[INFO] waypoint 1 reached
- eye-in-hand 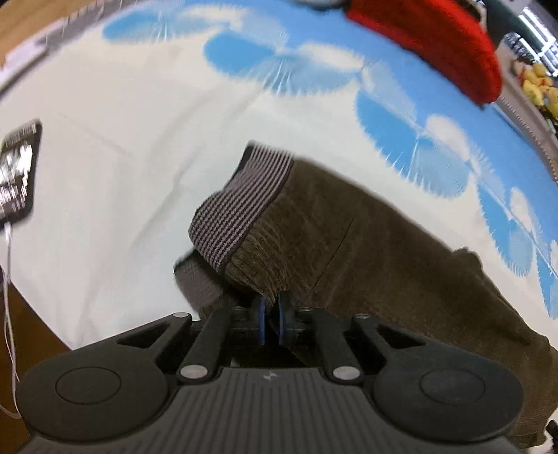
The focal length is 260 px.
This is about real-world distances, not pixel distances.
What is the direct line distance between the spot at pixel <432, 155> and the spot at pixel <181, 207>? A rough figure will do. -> approx. 0.41 metres
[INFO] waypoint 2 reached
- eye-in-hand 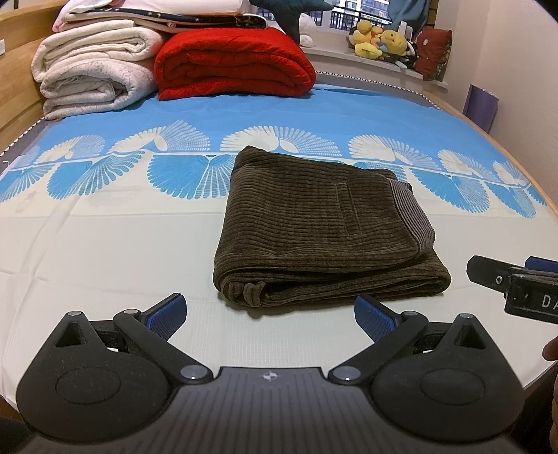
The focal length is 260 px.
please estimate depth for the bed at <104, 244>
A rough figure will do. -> approx. 0.34 metres
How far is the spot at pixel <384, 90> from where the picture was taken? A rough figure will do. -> approx. 1.10 metres
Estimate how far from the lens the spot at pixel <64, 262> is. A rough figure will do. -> approx. 0.31 metres
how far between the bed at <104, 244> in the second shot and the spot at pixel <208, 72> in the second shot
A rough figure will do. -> approx. 0.69 metres
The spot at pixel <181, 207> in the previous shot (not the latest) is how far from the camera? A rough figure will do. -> approx. 0.24 metres
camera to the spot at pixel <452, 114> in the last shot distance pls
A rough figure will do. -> approx. 1.00 metres
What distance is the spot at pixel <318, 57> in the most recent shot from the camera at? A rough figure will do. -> approx. 1.12 metres
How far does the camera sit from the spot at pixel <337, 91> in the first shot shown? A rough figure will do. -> approx. 0.37 metres
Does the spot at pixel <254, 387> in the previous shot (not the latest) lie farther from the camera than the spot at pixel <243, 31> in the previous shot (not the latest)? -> nope
